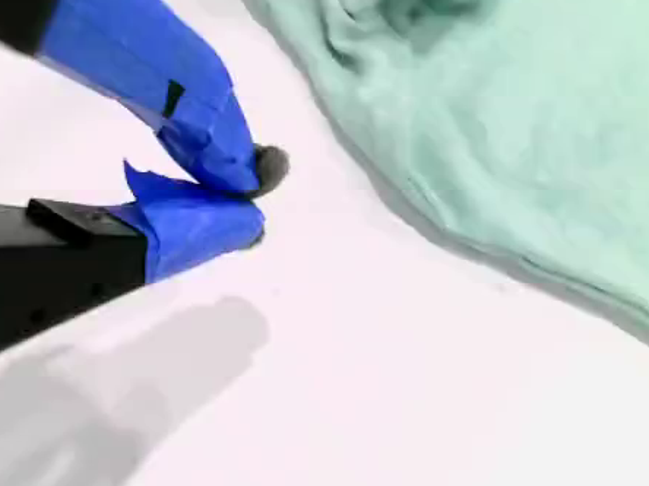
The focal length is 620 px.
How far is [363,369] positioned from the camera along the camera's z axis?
16.4 cm

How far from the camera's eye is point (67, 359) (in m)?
0.166

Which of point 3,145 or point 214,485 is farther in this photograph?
point 3,145

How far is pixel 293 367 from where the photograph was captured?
16.3 centimetres

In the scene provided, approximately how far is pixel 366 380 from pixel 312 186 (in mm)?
68

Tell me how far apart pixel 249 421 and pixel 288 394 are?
0.038 ft

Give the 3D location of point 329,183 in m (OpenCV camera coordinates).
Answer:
(0.002, -0.021, 0.195)

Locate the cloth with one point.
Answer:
[548, 76]

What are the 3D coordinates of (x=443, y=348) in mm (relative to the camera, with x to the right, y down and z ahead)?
(31, 30, 167)

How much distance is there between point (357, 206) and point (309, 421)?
7.0 centimetres

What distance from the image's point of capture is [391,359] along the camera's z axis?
165mm

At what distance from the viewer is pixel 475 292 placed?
176mm

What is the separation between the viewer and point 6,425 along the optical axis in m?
0.159

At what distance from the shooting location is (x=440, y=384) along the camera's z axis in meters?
0.162

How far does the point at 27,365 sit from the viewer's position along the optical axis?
16.6 centimetres

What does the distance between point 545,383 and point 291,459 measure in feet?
0.219
